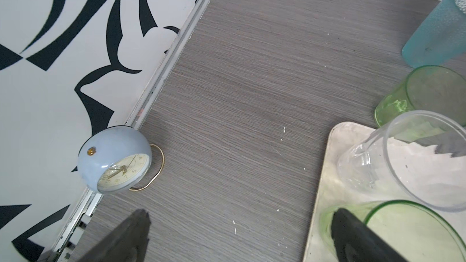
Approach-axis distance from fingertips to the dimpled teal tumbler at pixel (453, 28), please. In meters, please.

0.231 meters more.

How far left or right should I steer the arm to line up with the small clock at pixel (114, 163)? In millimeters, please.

Best guess: 155 millimeters to the left.

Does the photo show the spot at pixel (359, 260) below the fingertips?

Yes.

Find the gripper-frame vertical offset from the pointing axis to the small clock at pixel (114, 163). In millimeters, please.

It's 76 millimeters down.

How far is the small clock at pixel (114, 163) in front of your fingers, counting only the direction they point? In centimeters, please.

Approximately 12.7 centimeters.

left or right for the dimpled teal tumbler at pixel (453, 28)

Confirmed: right.

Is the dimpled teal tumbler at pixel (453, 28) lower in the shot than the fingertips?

No.

